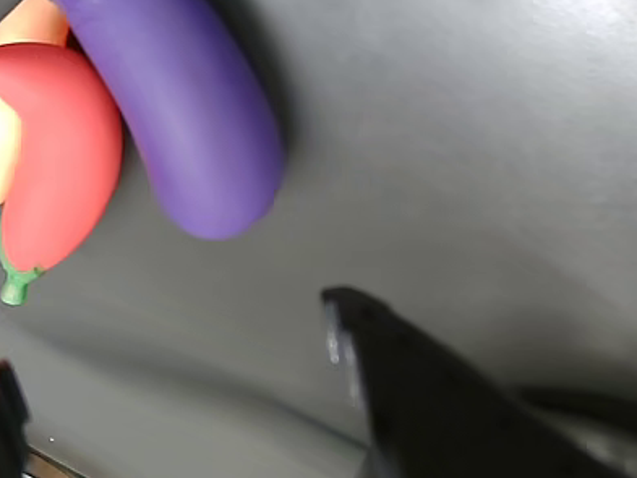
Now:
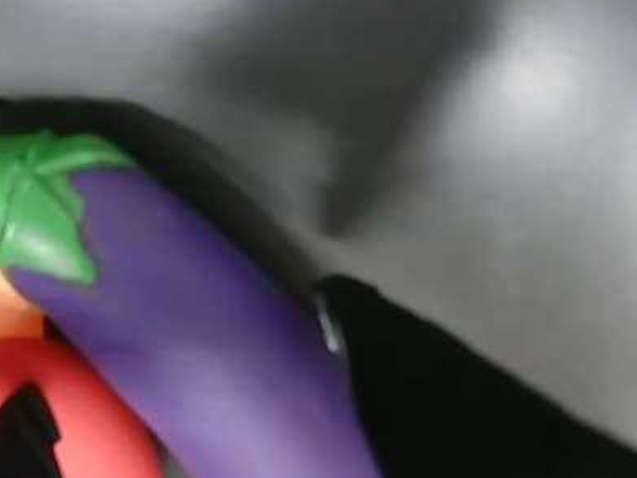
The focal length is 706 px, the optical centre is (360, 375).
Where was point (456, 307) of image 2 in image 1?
[342, 51]
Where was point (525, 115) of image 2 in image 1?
out of view
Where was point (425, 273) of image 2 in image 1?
[318, 24]
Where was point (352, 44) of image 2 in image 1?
out of view
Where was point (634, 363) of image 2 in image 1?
[489, 115]
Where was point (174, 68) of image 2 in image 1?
out of view
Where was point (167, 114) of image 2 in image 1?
out of view
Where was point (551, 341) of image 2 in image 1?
[416, 85]
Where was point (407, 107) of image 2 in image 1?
out of view
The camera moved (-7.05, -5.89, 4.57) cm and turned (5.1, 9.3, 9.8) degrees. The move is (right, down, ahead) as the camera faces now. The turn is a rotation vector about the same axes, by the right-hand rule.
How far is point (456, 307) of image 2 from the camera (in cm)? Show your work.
Match in image 1: (342, 51)
Lens distortion: too large to triangulate
Depth ≈ 14.5 cm
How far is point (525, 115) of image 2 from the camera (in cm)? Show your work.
Match in image 1: out of view, so can't triangulate
Depth ≈ 11.1 cm
